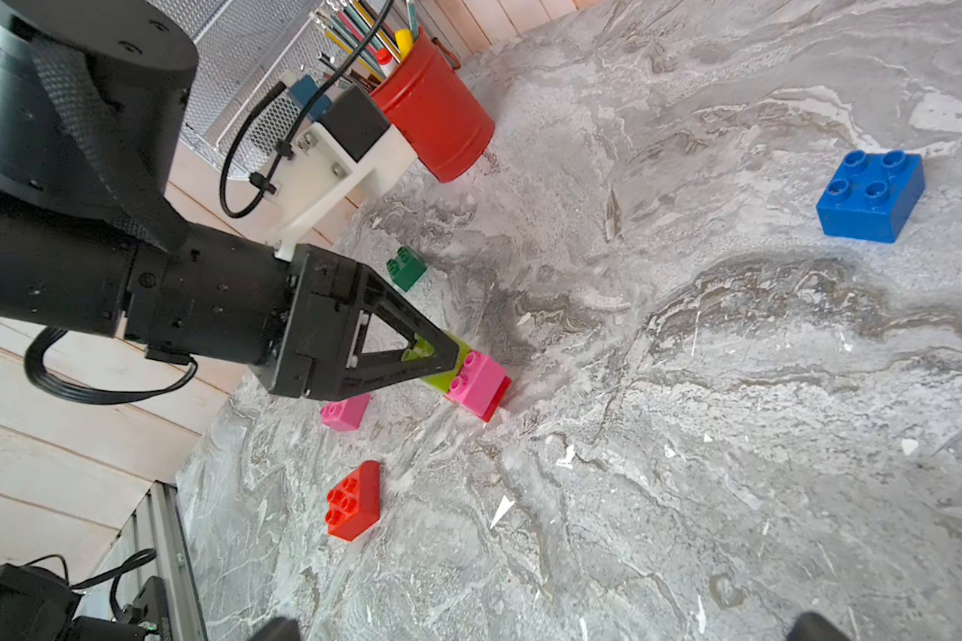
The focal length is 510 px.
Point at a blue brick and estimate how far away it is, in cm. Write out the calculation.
Pixel: (871, 196)
Endpoints: (866, 239), (875, 154)
Size in the image = √((875 - 866)² + (239 - 154)²) = 85 px
True size ≈ 3.7 cm
Depth = focal length · true size / size in the image = 510 · 3.7 / 85 = 22.2 cm
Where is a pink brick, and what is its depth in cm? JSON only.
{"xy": [343, 415], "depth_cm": 43.5}
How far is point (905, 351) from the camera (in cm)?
20.7
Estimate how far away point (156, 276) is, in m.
0.207
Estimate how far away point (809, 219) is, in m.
0.267
